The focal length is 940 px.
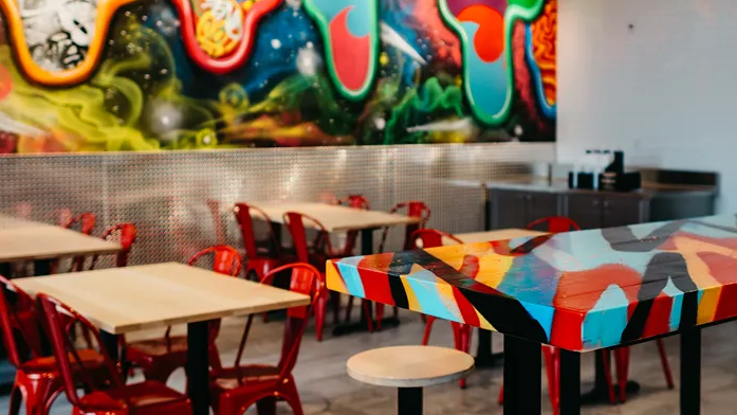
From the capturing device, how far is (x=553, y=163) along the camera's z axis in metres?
9.20

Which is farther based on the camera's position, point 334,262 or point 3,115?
point 3,115

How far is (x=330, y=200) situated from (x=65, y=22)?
2450 millimetres

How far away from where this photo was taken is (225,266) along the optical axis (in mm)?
4262

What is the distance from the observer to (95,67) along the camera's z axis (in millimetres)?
6717

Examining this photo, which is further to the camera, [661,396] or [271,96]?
[271,96]

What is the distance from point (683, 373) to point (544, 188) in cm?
497

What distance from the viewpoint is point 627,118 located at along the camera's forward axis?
8.75 metres

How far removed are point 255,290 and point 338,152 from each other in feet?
14.5

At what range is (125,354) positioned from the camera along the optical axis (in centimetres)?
418

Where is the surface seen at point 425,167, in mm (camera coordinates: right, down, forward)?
(521, -357, 8531)

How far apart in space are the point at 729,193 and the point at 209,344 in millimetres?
5411

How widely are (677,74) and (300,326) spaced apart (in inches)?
227

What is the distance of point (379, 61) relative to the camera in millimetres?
8218

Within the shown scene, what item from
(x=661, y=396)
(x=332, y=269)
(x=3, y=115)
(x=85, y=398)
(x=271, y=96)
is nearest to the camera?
(x=332, y=269)

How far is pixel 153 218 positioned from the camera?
6989 mm

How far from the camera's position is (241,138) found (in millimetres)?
7476

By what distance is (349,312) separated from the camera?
6.75 meters

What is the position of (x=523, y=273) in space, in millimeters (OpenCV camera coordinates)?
(374, 159, 2239)

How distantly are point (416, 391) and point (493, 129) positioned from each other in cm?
662

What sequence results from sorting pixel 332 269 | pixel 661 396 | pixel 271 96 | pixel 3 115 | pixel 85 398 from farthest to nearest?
pixel 271 96 → pixel 3 115 → pixel 661 396 → pixel 85 398 → pixel 332 269

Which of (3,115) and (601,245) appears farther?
(3,115)

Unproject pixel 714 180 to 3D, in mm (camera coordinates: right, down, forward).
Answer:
(2973, -234, 7917)
